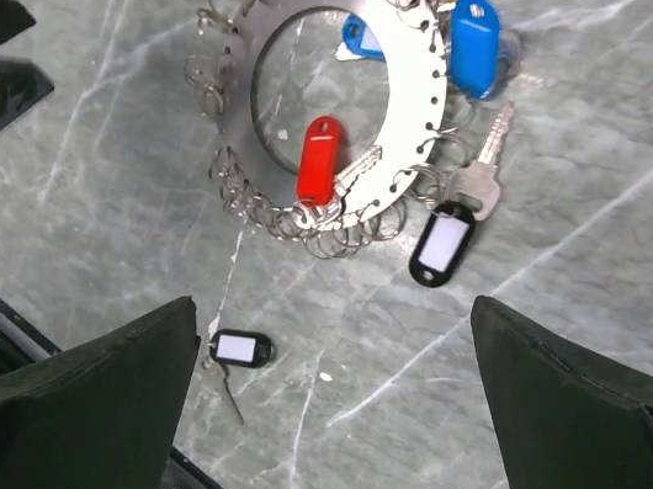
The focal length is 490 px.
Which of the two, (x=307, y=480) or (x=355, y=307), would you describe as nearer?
(x=355, y=307)

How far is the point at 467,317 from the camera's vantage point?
0.237 meters

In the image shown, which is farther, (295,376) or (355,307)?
(295,376)

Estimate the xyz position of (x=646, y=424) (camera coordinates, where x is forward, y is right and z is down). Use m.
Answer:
(0.059, 0.041, 0.023)

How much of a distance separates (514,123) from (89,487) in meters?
0.201

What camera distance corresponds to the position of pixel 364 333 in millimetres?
269

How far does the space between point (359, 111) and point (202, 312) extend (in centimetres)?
17.3

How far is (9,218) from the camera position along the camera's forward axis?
0.431m

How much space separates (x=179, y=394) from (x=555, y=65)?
190 millimetres

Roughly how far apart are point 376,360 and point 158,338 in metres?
0.169

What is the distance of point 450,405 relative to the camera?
25.0 cm

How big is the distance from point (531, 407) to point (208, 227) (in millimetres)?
250

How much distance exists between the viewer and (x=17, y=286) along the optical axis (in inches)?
17.50

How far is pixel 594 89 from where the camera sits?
0.632ft

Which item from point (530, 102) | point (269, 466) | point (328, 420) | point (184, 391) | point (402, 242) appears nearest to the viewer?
point (184, 391)

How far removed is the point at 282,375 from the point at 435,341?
0.347 ft

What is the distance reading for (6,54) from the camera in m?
0.388

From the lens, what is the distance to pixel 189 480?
0.374m

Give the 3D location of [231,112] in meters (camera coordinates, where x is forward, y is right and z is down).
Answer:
(0.288, -0.056, -0.077)

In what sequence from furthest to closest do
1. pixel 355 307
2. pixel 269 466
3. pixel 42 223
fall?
pixel 42 223, pixel 269 466, pixel 355 307

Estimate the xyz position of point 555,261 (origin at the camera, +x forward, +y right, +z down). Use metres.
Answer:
(0.212, 0.102, 0.008)

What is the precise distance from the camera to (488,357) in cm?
13.0

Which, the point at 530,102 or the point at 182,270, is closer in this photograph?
the point at 530,102
